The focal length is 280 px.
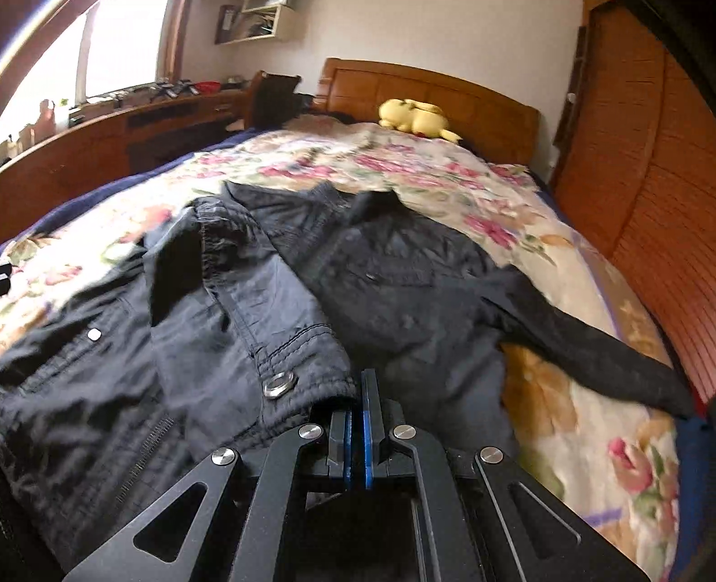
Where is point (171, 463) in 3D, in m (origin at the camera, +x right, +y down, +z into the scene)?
(-0.128, 0.115, 0.132)

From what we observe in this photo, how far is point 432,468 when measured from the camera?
61mm

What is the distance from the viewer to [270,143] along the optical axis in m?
0.95

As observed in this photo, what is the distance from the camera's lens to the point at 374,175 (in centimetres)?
77.3

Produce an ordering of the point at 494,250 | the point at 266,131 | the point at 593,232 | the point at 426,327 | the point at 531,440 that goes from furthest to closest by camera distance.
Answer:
the point at 266,131 → the point at 593,232 → the point at 494,250 → the point at 426,327 → the point at 531,440

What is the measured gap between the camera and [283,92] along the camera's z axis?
1.19 metres

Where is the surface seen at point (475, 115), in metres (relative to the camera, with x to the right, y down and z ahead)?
(0.709, -1.082, 1.359)

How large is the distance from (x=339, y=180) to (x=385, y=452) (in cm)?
70.1

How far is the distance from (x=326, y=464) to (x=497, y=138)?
185.9 centimetres

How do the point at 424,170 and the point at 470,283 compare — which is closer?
the point at 470,283

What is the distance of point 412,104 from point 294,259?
54.91 inches

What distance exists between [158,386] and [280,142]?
3.532 ft

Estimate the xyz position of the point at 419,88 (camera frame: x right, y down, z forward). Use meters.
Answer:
(0.378, -1.253, 1.368)

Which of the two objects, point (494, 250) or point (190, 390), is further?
point (494, 250)

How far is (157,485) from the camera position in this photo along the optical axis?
115 millimetres

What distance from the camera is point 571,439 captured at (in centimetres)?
21.2

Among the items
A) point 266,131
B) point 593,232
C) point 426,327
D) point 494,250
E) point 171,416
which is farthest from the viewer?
point 266,131

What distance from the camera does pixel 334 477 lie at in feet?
0.21

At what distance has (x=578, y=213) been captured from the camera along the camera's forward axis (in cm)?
91.2

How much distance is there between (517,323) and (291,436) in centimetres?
32.3

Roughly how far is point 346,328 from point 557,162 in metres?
1.54

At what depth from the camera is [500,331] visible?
29.8cm
